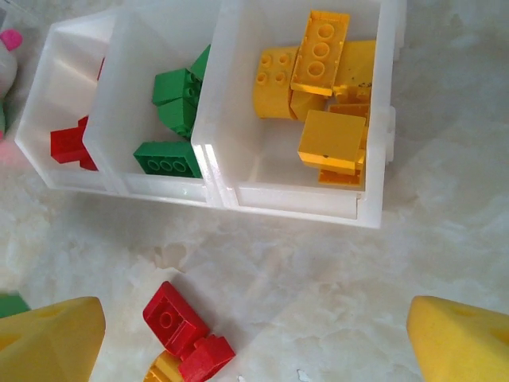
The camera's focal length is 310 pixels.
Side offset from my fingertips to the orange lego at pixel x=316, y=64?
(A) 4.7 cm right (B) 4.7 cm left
(A)
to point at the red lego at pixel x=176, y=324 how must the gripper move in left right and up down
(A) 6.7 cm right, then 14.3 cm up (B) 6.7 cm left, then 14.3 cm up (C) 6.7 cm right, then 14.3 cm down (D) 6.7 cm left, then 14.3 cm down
(D)
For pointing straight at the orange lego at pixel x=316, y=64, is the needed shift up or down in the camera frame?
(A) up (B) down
(A)
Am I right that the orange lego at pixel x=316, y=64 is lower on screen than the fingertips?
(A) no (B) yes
(A)
